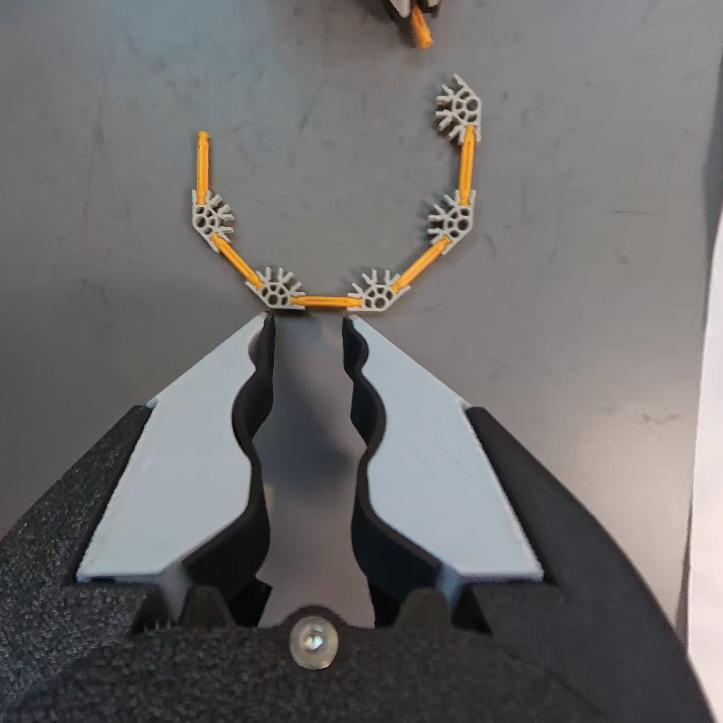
Query: which one closer to camera, pixel x=235, y=527 or pixel x=262, y=604?
A. pixel x=262, y=604
B. pixel x=235, y=527
Result: B
Query: What's the 3D distance pixel x=236, y=143 to pixel x=262, y=604?
A. 2 inches
B. 7 inches
C. 3 inches
Result: B
Query: Measure how far pixel x=336, y=63 and pixel x=235, y=527 are from each other.
A. 10 inches
B. 17 inches
C. 6 inches
Result: C
Query: What depth would a depth sensor at the camera report for pixel x=336, y=63?
A. 10 inches
B. 6 inches
Result: B
